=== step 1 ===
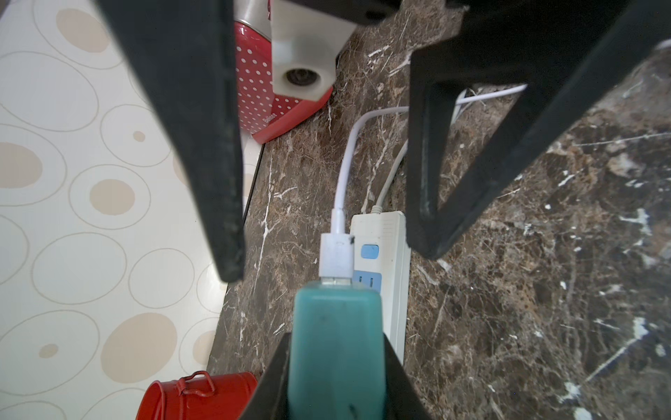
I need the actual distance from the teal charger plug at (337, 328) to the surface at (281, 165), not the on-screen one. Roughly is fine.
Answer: approx. 432 millimetres
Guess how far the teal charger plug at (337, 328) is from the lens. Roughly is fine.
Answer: approx. 64 millimetres
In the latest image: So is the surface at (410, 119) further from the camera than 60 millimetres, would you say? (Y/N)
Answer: Y
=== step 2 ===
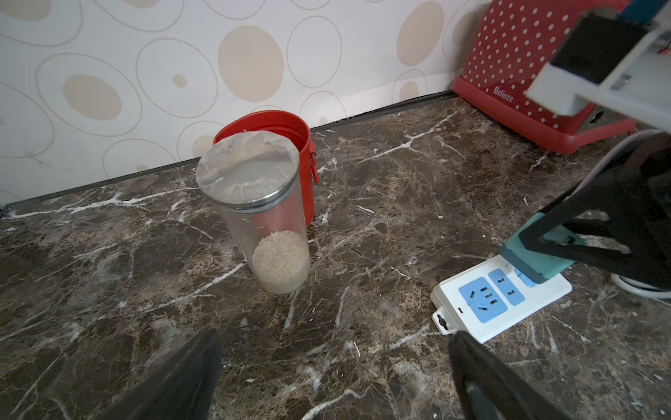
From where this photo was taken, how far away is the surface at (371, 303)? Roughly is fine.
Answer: approx. 259 millimetres
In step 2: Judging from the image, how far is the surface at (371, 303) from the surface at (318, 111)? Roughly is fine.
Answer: approx. 368 millimetres
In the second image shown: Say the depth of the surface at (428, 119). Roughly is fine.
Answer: approx. 471 millimetres
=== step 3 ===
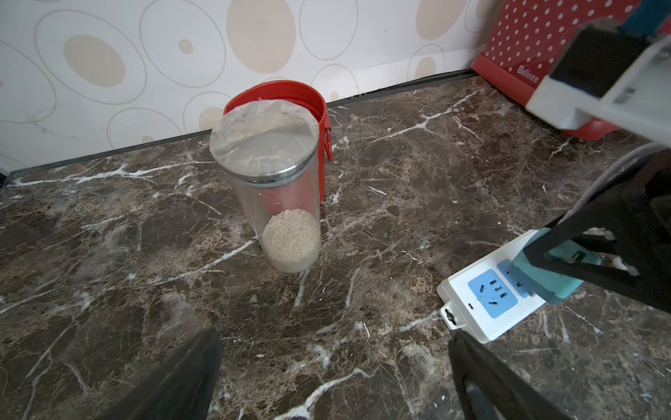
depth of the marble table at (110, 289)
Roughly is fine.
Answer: approx. 248 millimetres
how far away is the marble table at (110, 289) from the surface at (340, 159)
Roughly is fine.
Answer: approx. 311 millimetres
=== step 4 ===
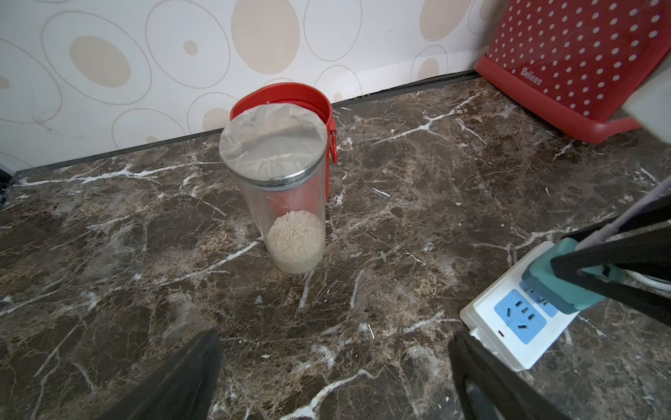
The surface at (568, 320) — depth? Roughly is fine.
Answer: approx. 213 millimetres
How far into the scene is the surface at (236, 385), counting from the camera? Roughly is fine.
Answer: approx. 209 millimetres
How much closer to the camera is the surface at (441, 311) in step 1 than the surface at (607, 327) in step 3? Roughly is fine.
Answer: 39 millimetres
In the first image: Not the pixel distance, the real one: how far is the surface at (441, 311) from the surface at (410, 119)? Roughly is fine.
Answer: approx. 164 millimetres
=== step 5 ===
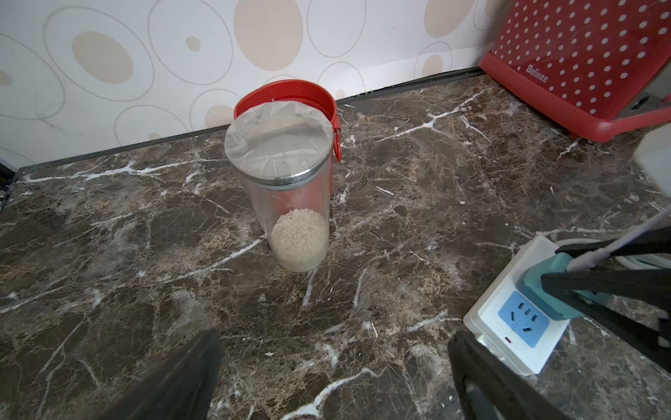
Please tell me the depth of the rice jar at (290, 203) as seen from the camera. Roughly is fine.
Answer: approx. 159 millimetres
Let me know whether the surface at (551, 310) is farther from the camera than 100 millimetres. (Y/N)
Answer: Y
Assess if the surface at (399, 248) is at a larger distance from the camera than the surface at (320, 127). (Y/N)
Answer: Y
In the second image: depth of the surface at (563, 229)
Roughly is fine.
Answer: approx. 190 millimetres
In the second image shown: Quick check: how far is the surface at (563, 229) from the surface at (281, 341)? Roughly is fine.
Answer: approx. 268 millimetres
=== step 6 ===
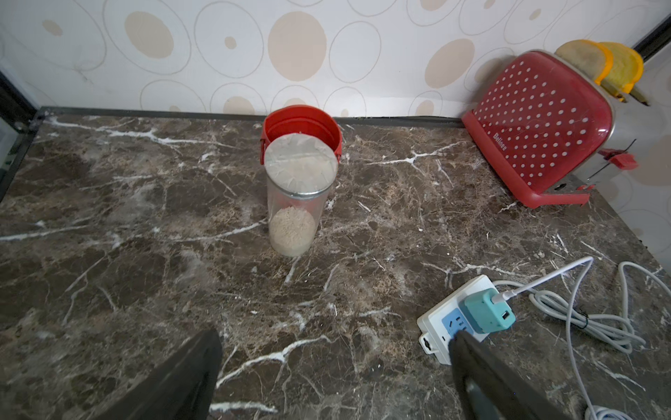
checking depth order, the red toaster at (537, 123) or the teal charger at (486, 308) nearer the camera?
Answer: the teal charger
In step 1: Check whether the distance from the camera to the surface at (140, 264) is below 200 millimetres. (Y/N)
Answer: N
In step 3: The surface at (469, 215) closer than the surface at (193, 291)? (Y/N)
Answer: N
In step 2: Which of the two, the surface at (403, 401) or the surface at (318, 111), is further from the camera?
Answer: the surface at (318, 111)
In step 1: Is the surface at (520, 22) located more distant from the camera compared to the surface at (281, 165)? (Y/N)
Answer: N
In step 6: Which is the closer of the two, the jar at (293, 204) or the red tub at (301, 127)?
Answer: the jar
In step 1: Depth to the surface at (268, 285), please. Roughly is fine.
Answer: approx. 378 millimetres
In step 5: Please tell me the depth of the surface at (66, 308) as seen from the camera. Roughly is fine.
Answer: approx. 239 millimetres
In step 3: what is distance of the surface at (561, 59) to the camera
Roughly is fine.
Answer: approx. 135 millimetres
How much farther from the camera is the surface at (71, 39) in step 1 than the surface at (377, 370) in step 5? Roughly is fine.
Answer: 150 millimetres
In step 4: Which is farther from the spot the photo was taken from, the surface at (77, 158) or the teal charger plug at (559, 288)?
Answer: the surface at (77, 158)
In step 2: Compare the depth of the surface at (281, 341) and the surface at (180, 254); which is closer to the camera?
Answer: the surface at (281, 341)
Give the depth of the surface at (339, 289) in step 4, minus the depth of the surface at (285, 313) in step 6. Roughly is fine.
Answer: -43 millimetres
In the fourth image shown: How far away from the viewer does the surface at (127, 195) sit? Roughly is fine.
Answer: approx. 316 millimetres
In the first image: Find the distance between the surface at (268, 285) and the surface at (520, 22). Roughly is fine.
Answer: approx. 386 millimetres
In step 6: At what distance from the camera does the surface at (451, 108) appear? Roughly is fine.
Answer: approx. 626 millimetres
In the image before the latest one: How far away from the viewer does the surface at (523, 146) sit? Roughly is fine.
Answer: approx. 378 millimetres
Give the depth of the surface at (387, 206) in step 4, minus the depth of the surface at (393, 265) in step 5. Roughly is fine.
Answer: 45 millimetres
